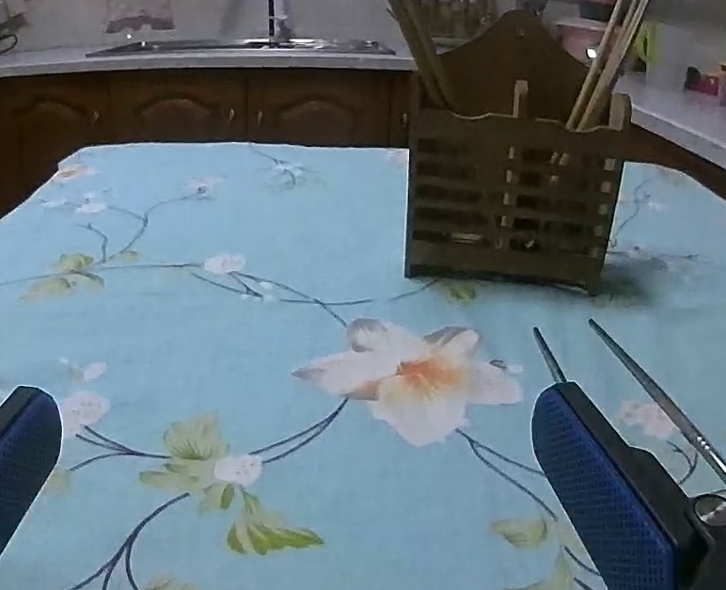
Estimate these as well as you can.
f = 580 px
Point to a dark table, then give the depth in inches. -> no dark table in view
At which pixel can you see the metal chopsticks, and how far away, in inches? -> (678, 421), 10 inches
